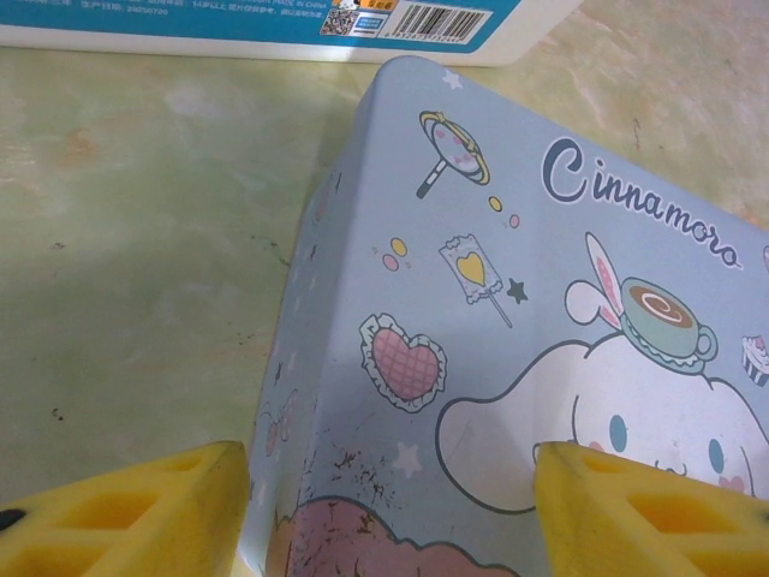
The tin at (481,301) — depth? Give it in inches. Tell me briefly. Looking through the camera, the tin at (481,301) is about 4.0 inches away.
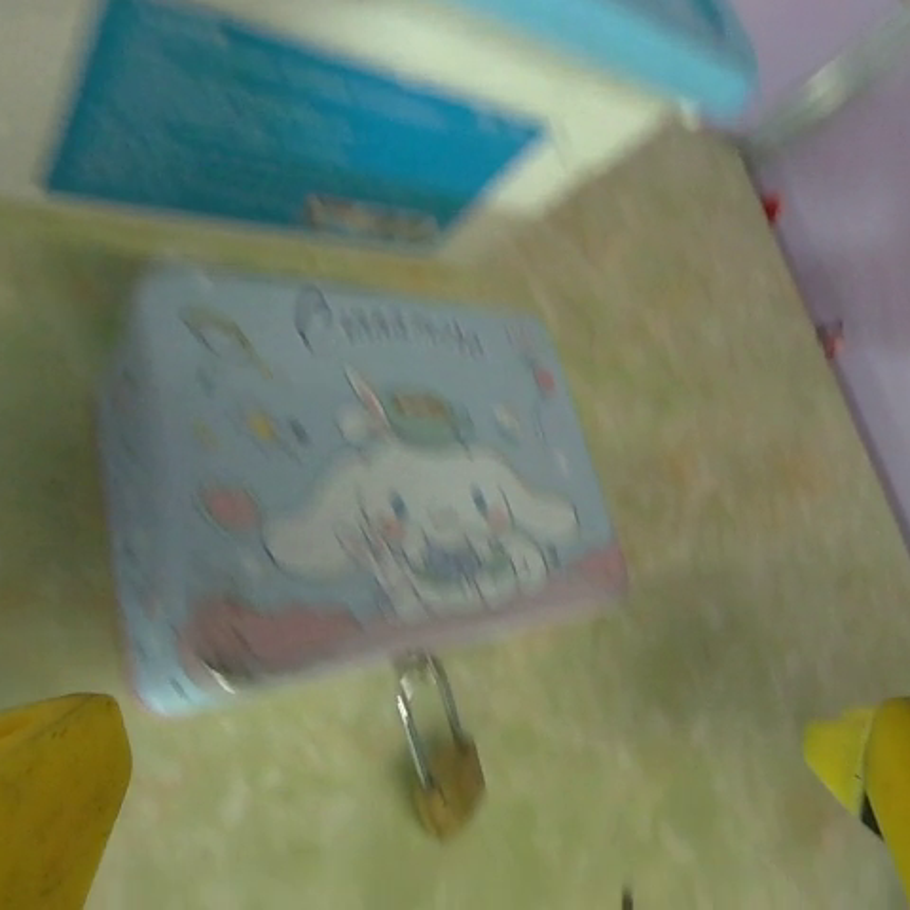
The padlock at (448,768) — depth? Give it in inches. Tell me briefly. Looking through the camera, the padlock at (448,768) is about 10.9 inches away.
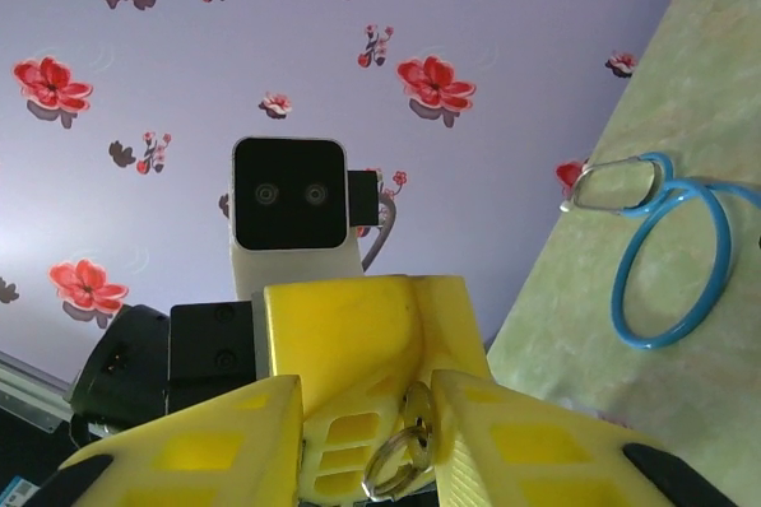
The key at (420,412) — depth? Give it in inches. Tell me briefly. Looking through the camera, the key at (420,412) is about 3.7 inches away.
